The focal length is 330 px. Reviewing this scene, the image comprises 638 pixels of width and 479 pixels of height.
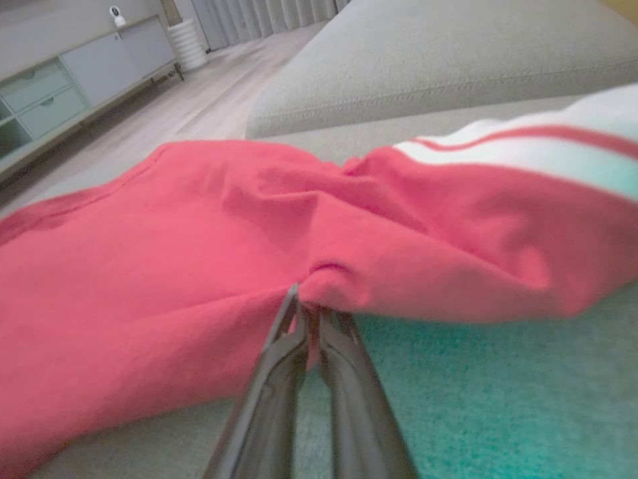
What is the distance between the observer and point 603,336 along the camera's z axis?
0.328 feet

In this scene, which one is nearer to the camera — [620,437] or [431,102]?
[620,437]

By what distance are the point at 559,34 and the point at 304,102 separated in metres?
0.31

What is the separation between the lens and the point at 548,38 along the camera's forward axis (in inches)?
15.24

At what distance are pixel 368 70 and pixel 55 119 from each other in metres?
2.21

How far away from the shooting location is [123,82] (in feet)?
7.63

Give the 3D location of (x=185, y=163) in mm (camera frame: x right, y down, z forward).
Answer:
(-107, -60, 265)

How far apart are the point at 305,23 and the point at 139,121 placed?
1917 millimetres

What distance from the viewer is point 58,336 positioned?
0.15 metres

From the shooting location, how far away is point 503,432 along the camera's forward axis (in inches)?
3.46

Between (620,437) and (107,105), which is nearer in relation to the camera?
(620,437)

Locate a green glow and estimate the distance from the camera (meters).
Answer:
(516, 386), 0.096 meters

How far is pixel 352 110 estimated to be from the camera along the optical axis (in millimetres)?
448

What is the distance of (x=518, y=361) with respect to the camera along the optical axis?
101 mm

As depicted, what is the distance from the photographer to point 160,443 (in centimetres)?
10.9

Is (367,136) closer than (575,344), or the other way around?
(575,344)

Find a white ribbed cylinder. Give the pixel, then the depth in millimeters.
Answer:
(188, 42), 2929 millimeters

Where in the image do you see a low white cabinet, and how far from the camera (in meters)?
(4, 113), 1.707 meters

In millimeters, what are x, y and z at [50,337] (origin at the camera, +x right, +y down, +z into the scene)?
(-133, 48, 153)

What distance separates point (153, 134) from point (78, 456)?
2.03m
